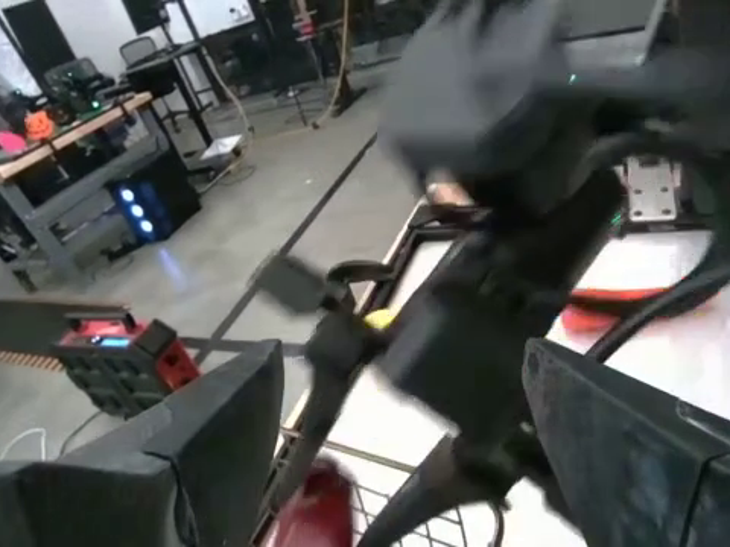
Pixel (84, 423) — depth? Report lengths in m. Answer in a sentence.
That's 2.02 meters.
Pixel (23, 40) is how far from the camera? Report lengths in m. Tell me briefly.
About 3.69 meters from the camera.
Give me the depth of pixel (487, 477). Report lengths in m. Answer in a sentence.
Pixel (487, 477) sits about 0.20 meters away.
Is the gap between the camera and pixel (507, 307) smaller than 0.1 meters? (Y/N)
N
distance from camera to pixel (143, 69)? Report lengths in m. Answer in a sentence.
Its depth is about 3.74 meters.
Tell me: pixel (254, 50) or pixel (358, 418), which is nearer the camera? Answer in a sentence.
That would be pixel (358, 418).
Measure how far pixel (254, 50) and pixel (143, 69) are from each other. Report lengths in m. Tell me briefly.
Just about 1.61 meters.
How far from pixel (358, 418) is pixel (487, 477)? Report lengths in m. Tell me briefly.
Around 0.31 meters.
